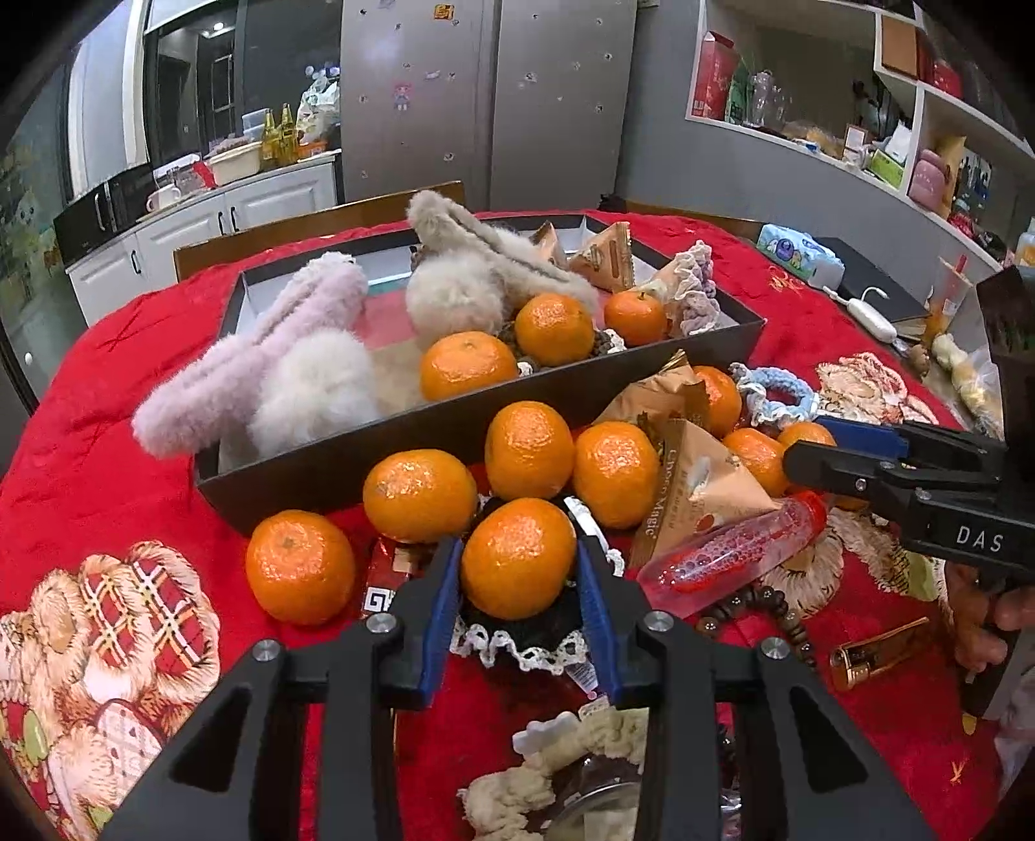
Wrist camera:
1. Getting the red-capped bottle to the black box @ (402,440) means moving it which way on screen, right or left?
left
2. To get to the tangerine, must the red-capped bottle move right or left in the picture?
left
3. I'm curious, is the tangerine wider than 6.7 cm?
no
